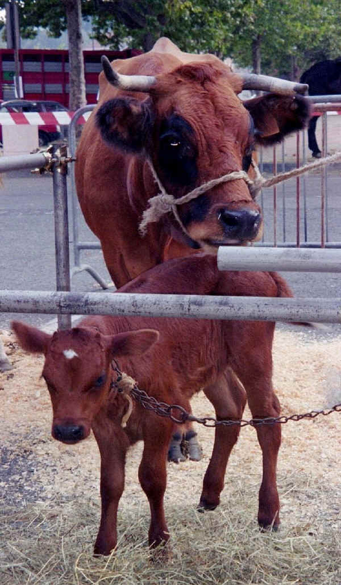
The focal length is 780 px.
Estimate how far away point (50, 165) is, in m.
3.973
